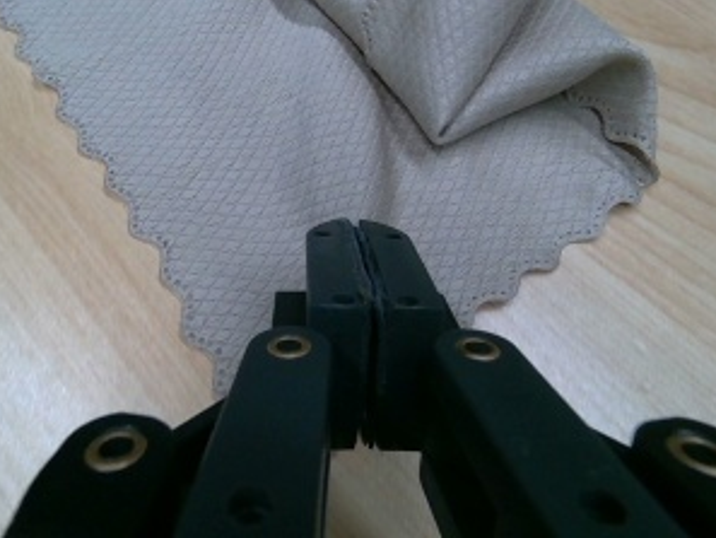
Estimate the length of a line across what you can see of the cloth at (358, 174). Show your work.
Physical size ~ 13.4 cm
Opposite edges: (107, 174), (654, 174)
Size in pixels = 654 - 107 = 547 px
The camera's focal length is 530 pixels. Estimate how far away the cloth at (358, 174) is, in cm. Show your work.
Distance from the camera = focal length * physical size / size in pixels = 530 * 13.4 / 547 = 13.0 cm
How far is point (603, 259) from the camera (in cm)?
11.8
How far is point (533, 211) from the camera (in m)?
0.123
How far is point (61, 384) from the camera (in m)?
0.106
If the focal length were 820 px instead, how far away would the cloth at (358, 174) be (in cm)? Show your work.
Distance from the camera = focal length * physical size / size in pixels = 820 * 13.4 / 547 = 20.1 cm
